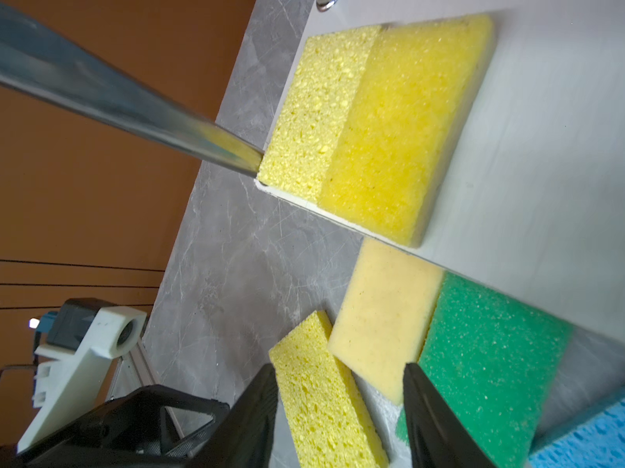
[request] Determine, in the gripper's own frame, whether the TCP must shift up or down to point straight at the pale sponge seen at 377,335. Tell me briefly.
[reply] It's down in the gripper's frame.
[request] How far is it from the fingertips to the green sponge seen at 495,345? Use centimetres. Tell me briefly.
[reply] Something like 11.6 cm.
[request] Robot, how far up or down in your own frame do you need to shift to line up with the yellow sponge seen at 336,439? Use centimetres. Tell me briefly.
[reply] The yellow sponge seen at 336,439 is 15.3 cm down.
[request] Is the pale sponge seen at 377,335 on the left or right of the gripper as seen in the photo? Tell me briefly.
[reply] For the pale sponge seen at 377,335, it's right.
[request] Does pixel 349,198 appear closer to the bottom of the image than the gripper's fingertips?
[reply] No.
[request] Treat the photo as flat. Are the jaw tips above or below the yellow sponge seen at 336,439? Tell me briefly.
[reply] The jaw tips appear above the yellow sponge seen at 336,439 in the photo.
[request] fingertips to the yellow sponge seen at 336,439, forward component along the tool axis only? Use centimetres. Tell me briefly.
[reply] About 5.6 cm.
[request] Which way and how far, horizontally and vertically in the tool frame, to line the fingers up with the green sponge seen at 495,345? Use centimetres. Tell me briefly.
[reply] Move the gripper 9.6 cm right and 4.4 cm down.
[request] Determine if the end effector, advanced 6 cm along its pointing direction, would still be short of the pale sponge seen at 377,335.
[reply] Yes.
